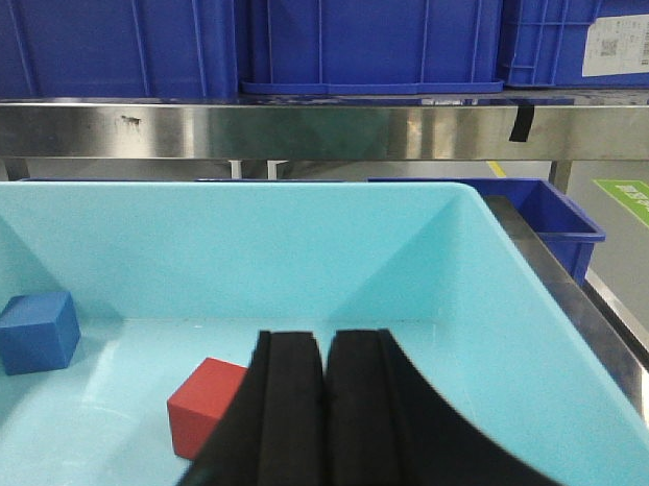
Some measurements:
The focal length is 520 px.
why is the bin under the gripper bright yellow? it's not yellow, it's a light turquoise.
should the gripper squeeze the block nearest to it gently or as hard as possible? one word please gently
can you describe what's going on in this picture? a dark gripper is reaching down into a light turquoise bin that has a couple of coloured blocks in it. behind the bin there's a shiny metal rail or frame, with blue plastic containers further back.
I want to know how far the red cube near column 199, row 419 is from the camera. Approx. 24.5 cm.
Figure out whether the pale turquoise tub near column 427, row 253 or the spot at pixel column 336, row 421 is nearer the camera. The spot at pixel column 336, row 421.
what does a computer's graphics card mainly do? renders images for the display
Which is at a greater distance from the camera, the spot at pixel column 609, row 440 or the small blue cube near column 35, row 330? The small blue cube near column 35, row 330.
